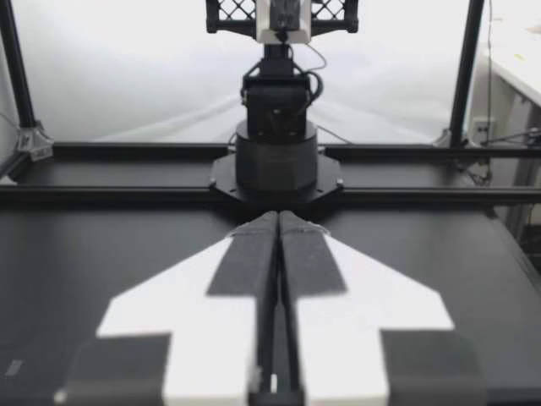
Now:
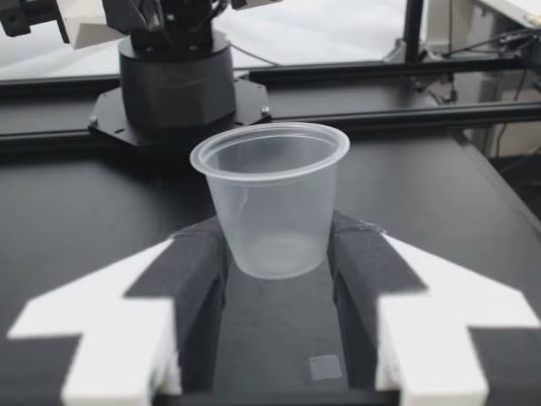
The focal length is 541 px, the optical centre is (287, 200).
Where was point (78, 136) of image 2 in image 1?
[200, 192]
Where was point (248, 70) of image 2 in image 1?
[327, 146]
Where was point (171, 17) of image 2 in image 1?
[276, 111]
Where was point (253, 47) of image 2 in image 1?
[326, 125]
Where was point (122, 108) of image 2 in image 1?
[234, 174]
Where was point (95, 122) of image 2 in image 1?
[215, 182]
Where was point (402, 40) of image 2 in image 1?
[449, 129]
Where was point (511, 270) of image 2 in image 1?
[514, 312]
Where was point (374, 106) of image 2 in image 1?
[422, 182]
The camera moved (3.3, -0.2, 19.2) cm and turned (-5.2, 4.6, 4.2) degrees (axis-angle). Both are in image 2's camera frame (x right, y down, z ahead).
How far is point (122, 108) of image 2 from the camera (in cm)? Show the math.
In image 1: (234, 174)
Lens distortion: small
Without the rotation = (234, 174) rotated by (5.2, -4.6, -4.2) degrees = (185, 130)
Shift in x = 185 - 122 = 63 px
Pixels from centre = 185 - 287 = -102 px
Depth = (focal length × move right - pixels from centre × move ahead) / shift = (541 × 3.3 - (-102) × 19.2) / 63 = (1785.3 - (-1958.4)) / 63 = 3743.7 / 63 = 59.4 cm
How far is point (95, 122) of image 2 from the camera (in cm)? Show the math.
In image 1: (215, 182)
Lens distortion: small
Without the rotation = (215, 182) rotated by (5.2, -4.6, -4.2) degrees = (167, 139)
Shift in x = 167 - 95 = 72 px
Pixels from centre = 167 - 287 = -120 px
Depth = (focal length × move right - pixels from centre × move ahead) / shift = (541 × 3.3 - (-120) × 19.2) / 72 = (1785.3 - (-2304)) / 72 = 4089.3 / 72 = 56.8 cm
